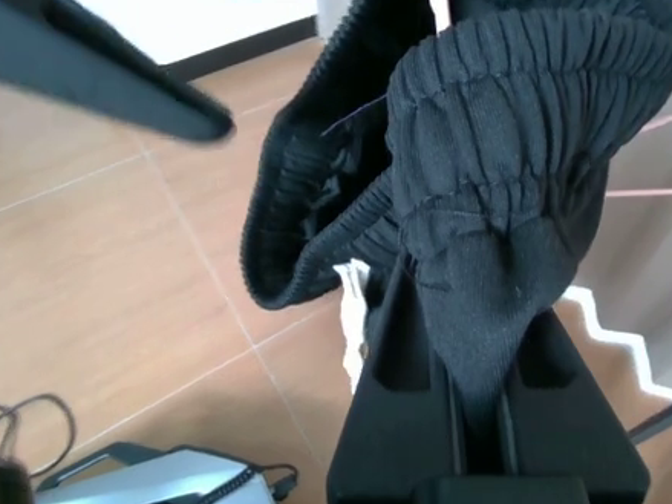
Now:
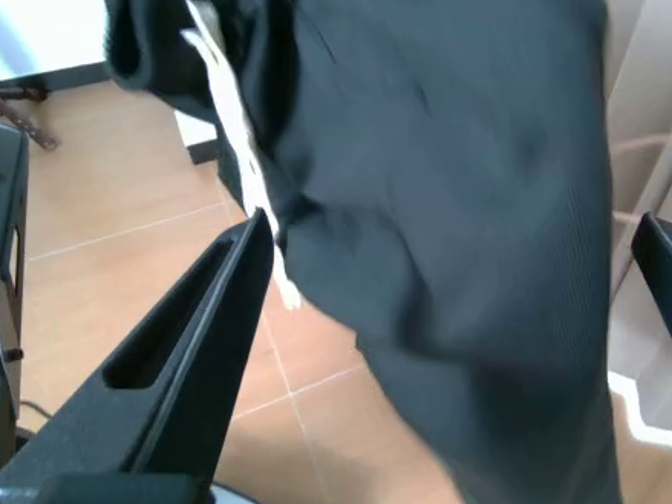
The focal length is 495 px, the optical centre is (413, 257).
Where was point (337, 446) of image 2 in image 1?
[310, 391]
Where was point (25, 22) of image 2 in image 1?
out of view
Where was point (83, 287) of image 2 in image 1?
out of view
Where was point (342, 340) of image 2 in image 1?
hidden
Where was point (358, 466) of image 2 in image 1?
[334, 407]
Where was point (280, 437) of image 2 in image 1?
[251, 390]
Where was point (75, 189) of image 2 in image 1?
out of view
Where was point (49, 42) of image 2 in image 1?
out of view
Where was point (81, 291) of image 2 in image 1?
out of view
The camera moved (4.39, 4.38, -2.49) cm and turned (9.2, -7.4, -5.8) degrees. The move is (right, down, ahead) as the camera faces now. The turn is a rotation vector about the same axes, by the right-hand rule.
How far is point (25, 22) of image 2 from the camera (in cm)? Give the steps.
In image 1: out of view, so can't triangulate
Depth by eye ≈ 218.1 cm
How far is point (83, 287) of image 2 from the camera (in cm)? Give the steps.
In image 1: out of view, so can't triangulate
Depth by eye ≈ 159.5 cm
